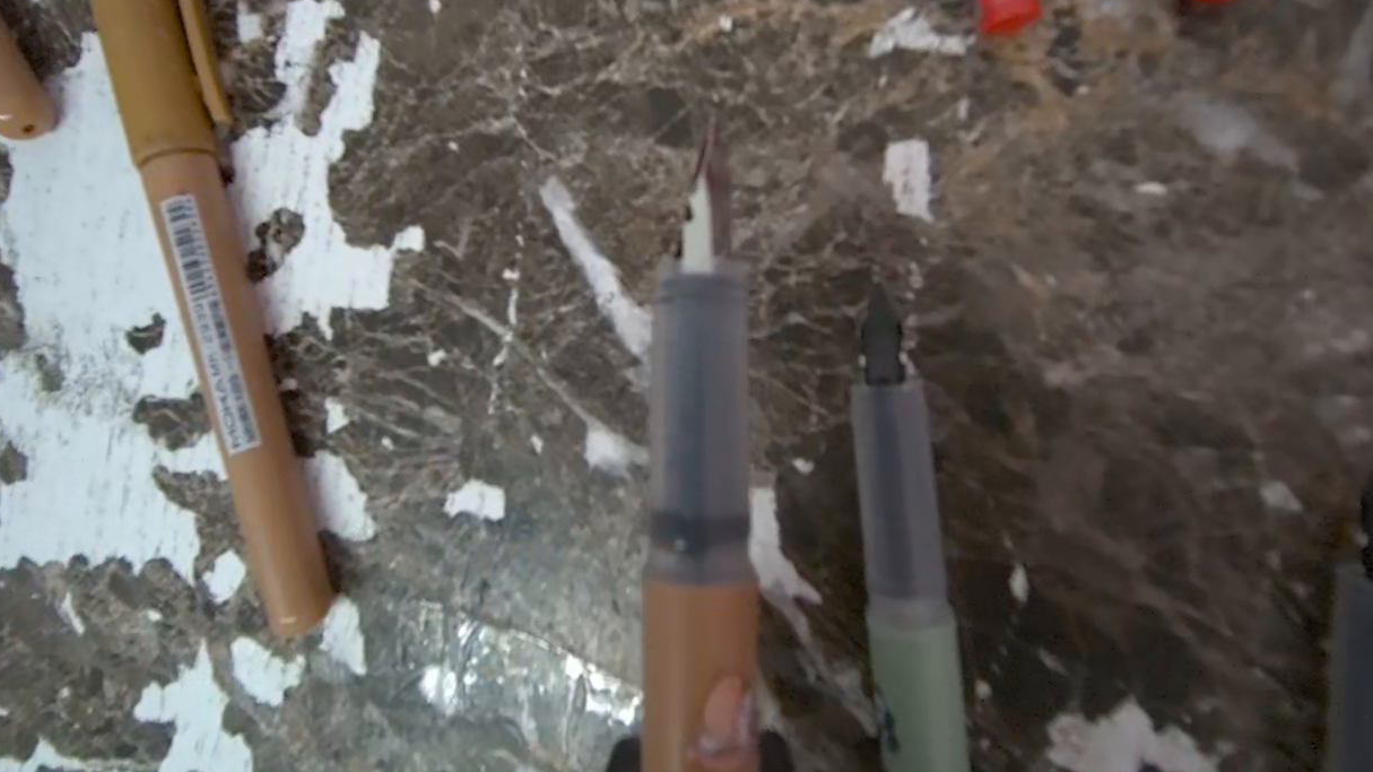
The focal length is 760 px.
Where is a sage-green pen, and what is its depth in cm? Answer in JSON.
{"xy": [902, 532], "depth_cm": 10.4}
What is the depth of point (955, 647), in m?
0.104
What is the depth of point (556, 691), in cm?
12.5
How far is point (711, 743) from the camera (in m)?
0.067
